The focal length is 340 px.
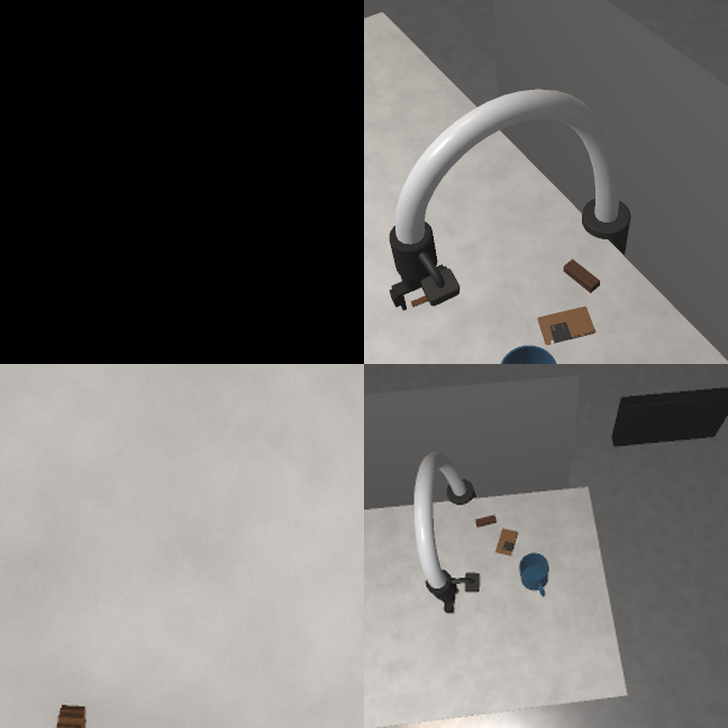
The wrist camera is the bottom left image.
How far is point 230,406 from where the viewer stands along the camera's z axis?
132mm

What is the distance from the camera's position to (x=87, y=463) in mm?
122

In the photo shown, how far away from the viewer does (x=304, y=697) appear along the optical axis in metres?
0.141

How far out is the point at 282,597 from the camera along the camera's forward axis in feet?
0.449

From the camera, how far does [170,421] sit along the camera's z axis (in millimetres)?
128

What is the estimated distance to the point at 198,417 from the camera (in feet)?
0.426

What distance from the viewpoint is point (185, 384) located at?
12.9cm

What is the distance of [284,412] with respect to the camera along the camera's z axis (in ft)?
0.450

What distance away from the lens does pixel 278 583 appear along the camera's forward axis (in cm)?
13.6
